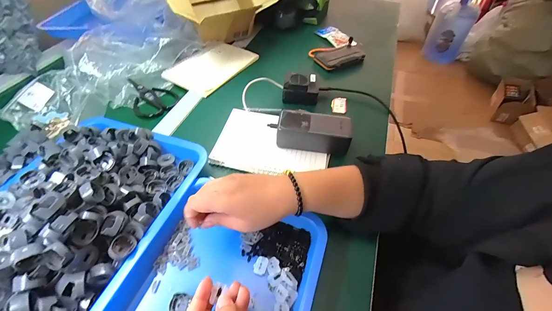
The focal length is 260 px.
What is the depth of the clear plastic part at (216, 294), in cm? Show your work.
Opposite edges: (224, 284), (210, 304)
Actual size ≈ 2.6 cm
Size in the image = √((224 - 210)² + (304 - 284)²) = 24 px
Distance from the camera = focal length × actual size / size in the image = 260 × 2.6 / 24 = 28.2 cm
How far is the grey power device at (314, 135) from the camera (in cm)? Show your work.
Opposite edges: (277, 126), (352, 137)
Actual size ≈ 13.7 cm
Size in the image = √((352 - 277)² + (137 - 126)²) = 76 px
Distance from the camera = focal length × actual size / size in the image = 260 × 13.7 / 76 = 46.9 cm
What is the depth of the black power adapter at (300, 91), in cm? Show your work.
Opposite edges: (282, 89), (318, 89)
Actual size ≈ 7.9 cm
Size in the image = 318 - 282 = 36 px
Distance from the camera = focal length × actual size / size in the image = 260 × 7.9 / 36 = 57.1 cm
